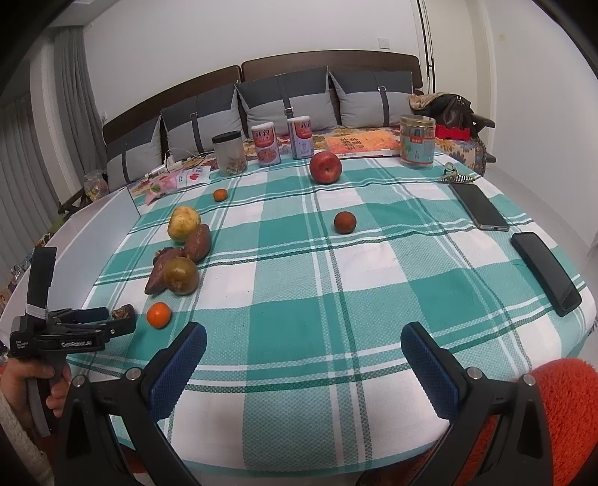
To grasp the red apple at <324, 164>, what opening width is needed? ~2.6 inches
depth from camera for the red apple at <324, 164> ~16.9 inches
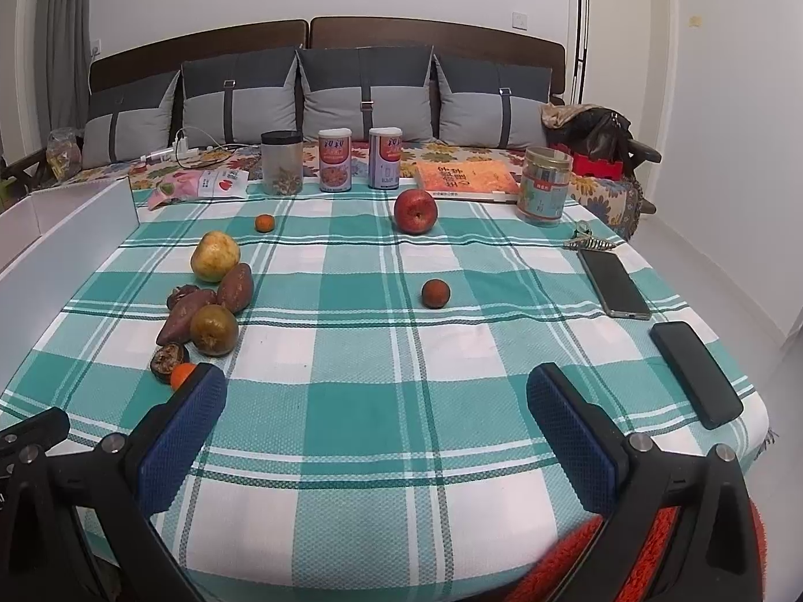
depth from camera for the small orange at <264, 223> ~21.0 inches
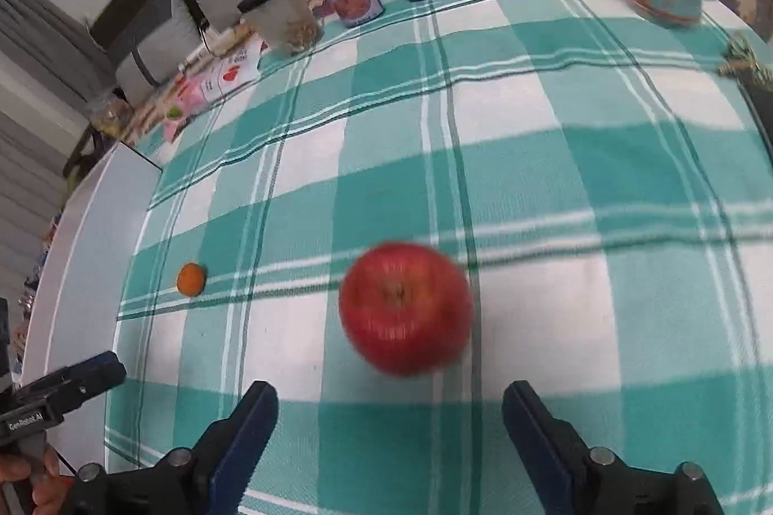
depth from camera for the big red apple ~6.0 inches
